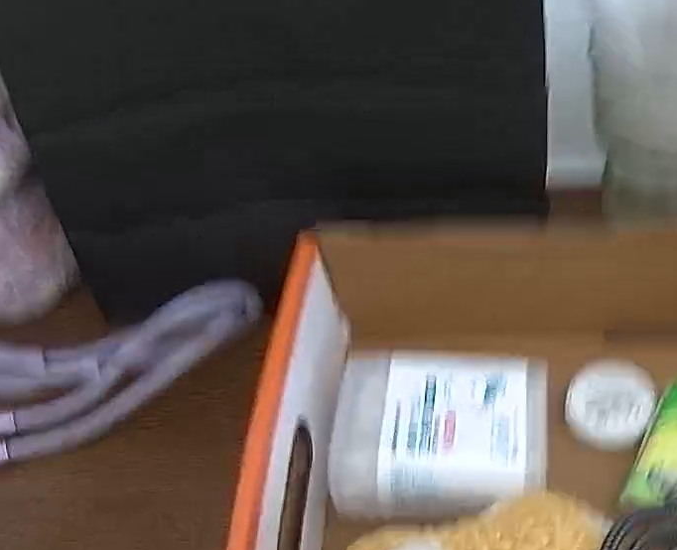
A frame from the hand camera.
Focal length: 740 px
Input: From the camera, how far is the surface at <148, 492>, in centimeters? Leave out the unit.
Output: 33.1
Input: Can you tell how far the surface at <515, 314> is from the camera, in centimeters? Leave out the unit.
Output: 34.1
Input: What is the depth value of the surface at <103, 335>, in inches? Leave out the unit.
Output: 16.6
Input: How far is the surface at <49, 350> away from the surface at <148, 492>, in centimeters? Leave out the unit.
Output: 12.3
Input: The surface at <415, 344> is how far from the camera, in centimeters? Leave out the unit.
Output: 35.9
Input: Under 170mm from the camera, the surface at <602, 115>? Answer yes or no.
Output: No
